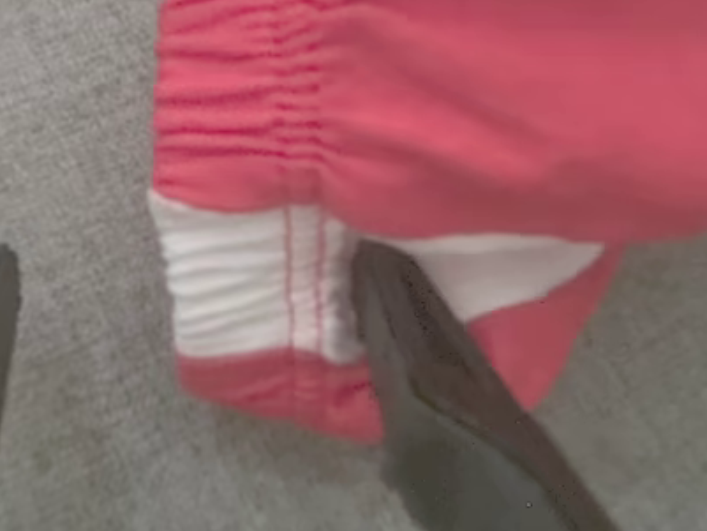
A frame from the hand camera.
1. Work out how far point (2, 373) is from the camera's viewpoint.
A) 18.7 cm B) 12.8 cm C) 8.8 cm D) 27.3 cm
C) 8.8 cm
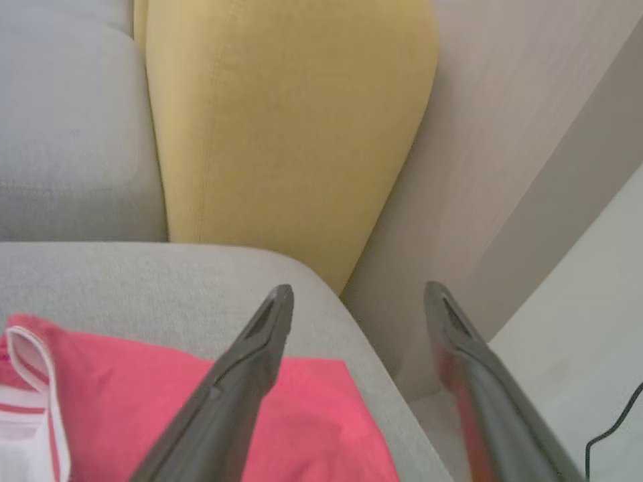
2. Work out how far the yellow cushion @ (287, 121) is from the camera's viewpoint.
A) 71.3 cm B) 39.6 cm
B) 39.6 cm
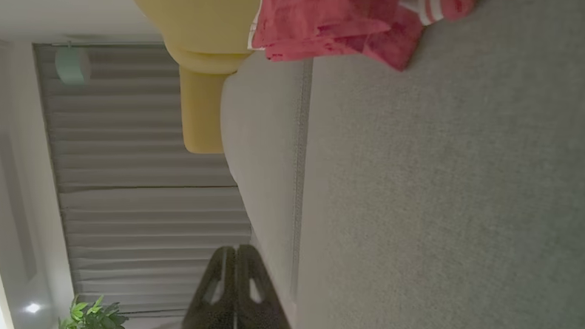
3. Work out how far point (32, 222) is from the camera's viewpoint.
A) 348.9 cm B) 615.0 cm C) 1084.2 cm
A) 348.9 cm
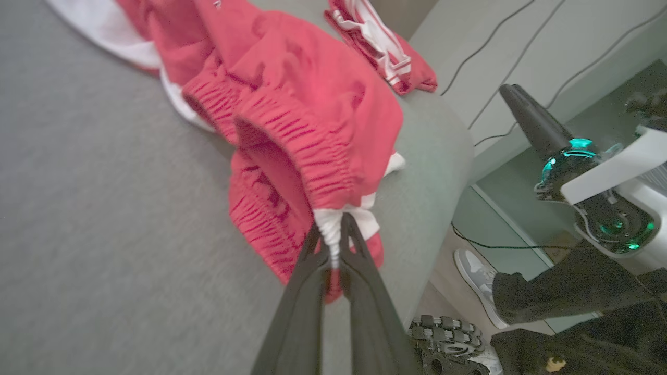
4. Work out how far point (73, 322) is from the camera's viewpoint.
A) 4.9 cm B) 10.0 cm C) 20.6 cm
B) 10.0 cm
